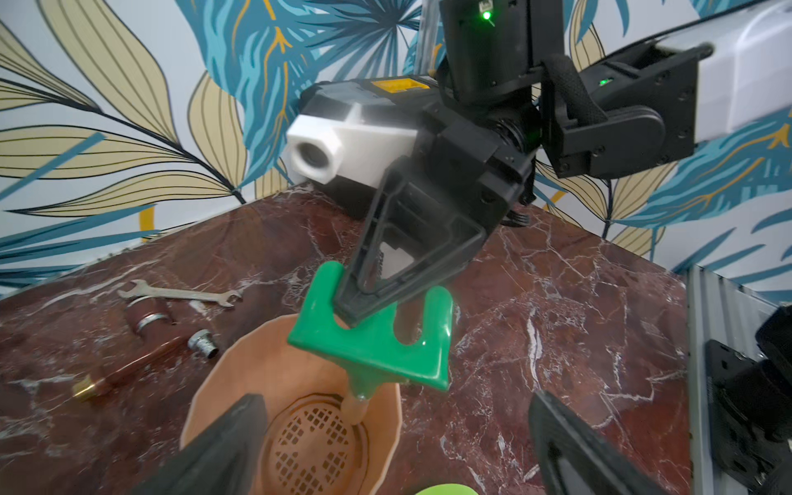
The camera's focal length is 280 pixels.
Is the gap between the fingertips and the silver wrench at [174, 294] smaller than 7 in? no
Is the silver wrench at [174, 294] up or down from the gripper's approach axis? down
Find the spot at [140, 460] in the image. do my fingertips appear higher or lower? higher
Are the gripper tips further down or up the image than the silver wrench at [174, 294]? down
